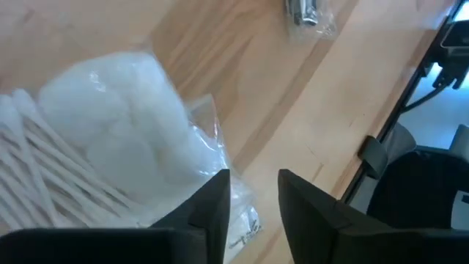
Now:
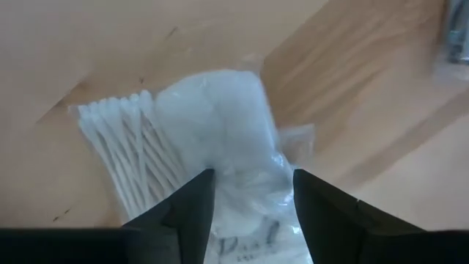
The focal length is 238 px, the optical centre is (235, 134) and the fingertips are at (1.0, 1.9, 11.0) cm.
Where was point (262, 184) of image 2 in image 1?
[184, 158]
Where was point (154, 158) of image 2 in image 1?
[52, 163]
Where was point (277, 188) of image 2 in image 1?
[200, 160]
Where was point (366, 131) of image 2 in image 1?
[254, 94]
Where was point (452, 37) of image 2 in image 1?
[292, 6]
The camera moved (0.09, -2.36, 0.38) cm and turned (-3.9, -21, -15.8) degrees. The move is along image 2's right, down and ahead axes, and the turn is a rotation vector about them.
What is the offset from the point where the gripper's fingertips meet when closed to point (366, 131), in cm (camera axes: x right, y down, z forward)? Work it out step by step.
In image 1: (254, 94)
Lens distortion: small
Without the rotation = (254, 94) rotated by (3.9, 21, 15.8) degrees = (363, 92)
Disparity in y = 92 - 131 = -39 px
Pixels from centre = 92 - 134 = -42 px
Depth = (focal length * move down - pixels from centre * move ahead) / disparity = (238 * (-2.36) - (-42) * 0.38) / (-39) = (-561.68 - (-15.96)) / (-39) = -545.72 / (-39) = 14.0 cm
Right of the camera = (x - centre x) * depth / focal length = (366 - 235) * 14.0 / 238 = 7.7 cm
Down from the camera = (y - centre y) * depth / focal length = (131 - 134) * 14.0 / 238 = -0.2 cm
From the fingertips = (right, down, depth) - fingertips = (7.7, -0.2, 14.0) - (1.0, 1.9, 11.0) = (6.7, -2.1, 3.0) cm
Between the fingers? no
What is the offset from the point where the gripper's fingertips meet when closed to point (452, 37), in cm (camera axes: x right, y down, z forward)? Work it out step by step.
In image 1: (292, 6)
Lens distortion: small
Without the rotation = (292, 6) rotated by (3.9, 21, 15.8) degrees = (451, -7)
Disparity in y = -7 - 37 = -44 px
Pixels from centre = -7 - 134 = -141 px
Depth = (focal length * move down - pixels from centre * move ahead) / disparity = (238 * (-2.36) - (-141) * 0.38) / (-44) = (-561.68 - (-53.58)) / (-44) = -508.1 / (-44) = 11.5 cm
Right of the camera = (x - centre x) * depth / focal length = (452 - 235) * 11.5 / 238 = 10.5 cm
Down from the camera = (y - centre y) * depth / focal length = (37 - 134) * 11.5 / 238 = -4.7 cm
From the fingertips = (right, down, depth) - fingertips = (10.5, -4.7, 11.5) - (1.0, 1.9, 11.0) = (9.5, -6.6, 0.5) cm
Between the fingers? no
